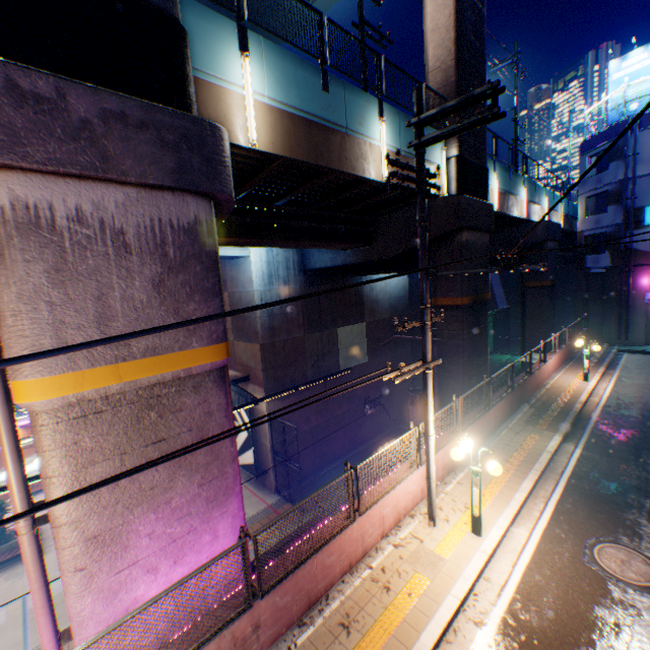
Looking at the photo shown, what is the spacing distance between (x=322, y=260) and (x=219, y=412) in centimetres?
1359

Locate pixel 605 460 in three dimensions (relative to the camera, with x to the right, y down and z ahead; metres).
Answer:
(9.09, 4.39, 10.52)

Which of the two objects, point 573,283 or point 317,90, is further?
point 573,283

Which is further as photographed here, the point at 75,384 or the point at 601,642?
the point at 601,642

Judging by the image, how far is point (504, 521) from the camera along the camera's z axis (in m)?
8.01

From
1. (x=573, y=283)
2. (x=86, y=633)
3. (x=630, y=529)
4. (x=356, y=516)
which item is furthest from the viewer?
(x=573, y=283)

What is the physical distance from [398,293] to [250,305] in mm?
13763

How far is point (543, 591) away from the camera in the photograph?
6.43 m

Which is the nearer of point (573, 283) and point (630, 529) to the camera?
point (630, 529)

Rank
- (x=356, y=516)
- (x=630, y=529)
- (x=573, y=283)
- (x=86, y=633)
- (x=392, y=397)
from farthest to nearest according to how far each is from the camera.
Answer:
1. (x=573, y=283)
2. (x=392, y=397)
3. (x=630, y=529)
4. (x=356, y=516)
5. (x=86, y=633)

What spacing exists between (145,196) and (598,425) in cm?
1682

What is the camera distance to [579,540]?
297 inches

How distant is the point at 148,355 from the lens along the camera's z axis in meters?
5.52

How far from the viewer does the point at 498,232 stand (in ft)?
80.0

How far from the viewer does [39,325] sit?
455 cm

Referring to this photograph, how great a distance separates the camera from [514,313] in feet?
175

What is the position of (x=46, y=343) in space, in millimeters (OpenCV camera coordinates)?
(-3954, 266, 4609)

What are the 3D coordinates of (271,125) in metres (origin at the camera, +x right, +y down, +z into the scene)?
(-1.29, -4.82, 7.84)

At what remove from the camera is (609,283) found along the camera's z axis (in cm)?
2420

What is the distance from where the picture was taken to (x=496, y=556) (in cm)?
728

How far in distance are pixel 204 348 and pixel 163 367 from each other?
79cm

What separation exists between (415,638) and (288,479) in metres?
13.6

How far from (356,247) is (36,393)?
14.5m
